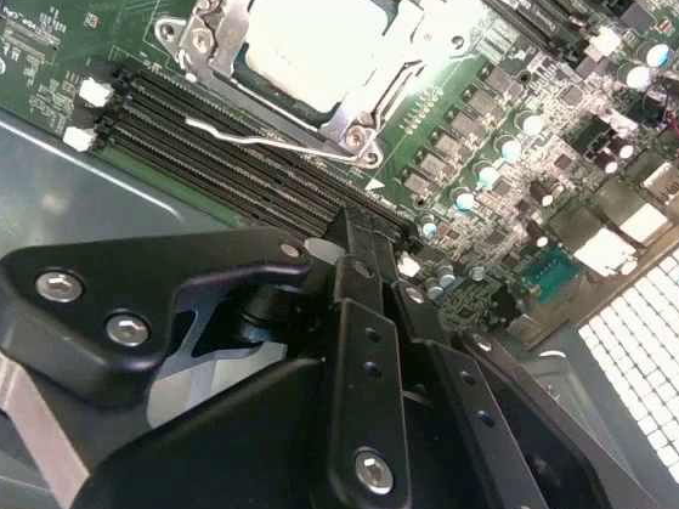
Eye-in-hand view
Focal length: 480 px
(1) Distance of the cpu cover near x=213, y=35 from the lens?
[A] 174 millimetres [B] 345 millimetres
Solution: A
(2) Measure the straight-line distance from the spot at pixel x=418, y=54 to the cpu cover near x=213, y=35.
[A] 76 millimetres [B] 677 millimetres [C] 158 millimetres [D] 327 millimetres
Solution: A
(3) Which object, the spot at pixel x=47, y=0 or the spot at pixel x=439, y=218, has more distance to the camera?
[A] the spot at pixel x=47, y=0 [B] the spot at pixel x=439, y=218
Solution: B
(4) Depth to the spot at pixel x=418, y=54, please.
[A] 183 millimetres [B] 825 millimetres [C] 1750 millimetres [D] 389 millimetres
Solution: A
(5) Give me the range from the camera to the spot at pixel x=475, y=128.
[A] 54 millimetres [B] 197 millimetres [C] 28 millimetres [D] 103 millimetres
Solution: B
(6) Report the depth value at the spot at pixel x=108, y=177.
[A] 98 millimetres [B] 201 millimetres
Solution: B
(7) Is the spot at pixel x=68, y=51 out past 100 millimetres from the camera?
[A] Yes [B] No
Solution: A
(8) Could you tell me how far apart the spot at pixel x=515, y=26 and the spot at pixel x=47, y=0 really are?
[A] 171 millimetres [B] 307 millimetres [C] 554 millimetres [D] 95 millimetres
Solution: A
